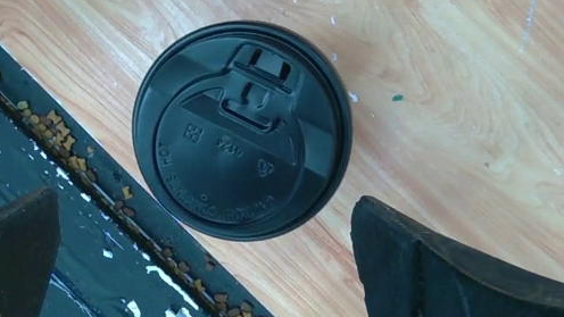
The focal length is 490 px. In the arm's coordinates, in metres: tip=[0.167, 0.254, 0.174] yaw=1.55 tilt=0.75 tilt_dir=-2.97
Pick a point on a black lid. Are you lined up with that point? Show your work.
Black lid: at (243, 116)
Going straight down, the gripper lands at: (229, 171)
Gap right in the picture ≈ 0.006 m
Gap up in the picture ≈ 0.021 m
Picture right, in the arm's axes = (cos(yaw), sin(yaw)) = (cos(1.55), sin(1.55)) = (0.021, 1.000)
Picture up, in the arm's axes = (-sin(yaw), cos(yaw)) = (-1.000, 0.021)
Move = gap right × picture right + gap up × picture up = 0.006 × (0.021, 1.000) + 0.021 × (-1.000, 0.021) = (-0.021, 0.006) m
Goal = tip + move = (0.167, 0.254) + (-0.021, 0.006) = (0.146, 0.260) m
Length of the move = √((-0.021)² + 0.006²) = 0.022 m
Lined up (within 0.02 m)? 0.022 ≥ 0.02, so no
